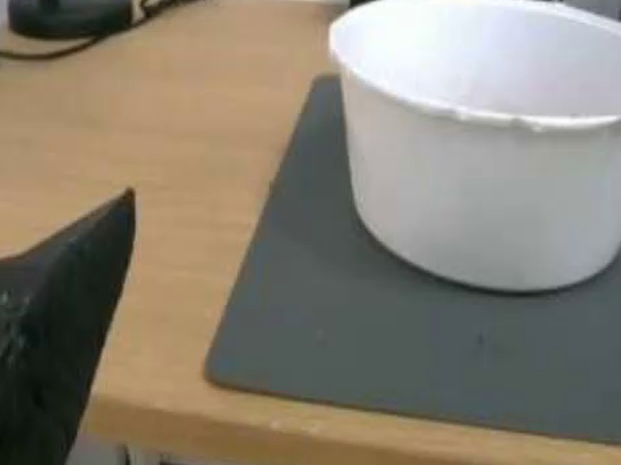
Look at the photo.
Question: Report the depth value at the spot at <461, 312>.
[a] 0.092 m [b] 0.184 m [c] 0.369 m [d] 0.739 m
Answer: [c]

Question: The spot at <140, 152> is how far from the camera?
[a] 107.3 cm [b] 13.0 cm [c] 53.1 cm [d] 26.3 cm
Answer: [c]

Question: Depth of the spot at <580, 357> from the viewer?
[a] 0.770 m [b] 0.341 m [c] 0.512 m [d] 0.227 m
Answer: [b]

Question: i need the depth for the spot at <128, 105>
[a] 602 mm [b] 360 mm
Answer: [a]

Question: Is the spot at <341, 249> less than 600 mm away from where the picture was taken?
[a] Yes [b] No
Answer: [a]

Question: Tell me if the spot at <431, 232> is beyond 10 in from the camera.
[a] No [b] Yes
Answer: [b]

